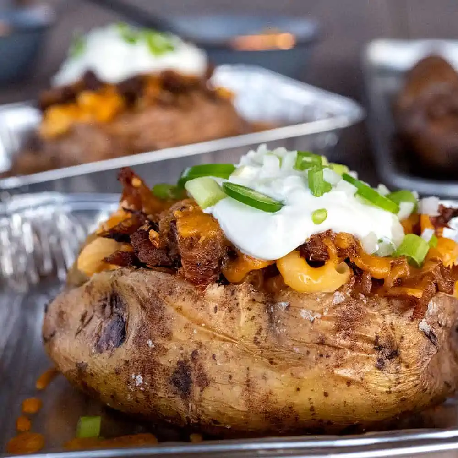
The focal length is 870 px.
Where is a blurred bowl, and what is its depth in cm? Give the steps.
Location: (253, 40)
Opposite edges: (173, 25), (312, 48)
Apparent size = sqrt((312 - 173)**2 + (48 - 25)**2) = 141 px
True size ~ 10.0 cm
Distance from the camera = focal length * true size / apparent size = 870 * 10.0 / 141 = 61.7 cm
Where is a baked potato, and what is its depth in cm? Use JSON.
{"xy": [253, 322], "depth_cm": 28.1}
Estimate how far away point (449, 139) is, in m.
0.452
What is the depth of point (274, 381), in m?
0.281
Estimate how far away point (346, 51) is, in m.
0.717
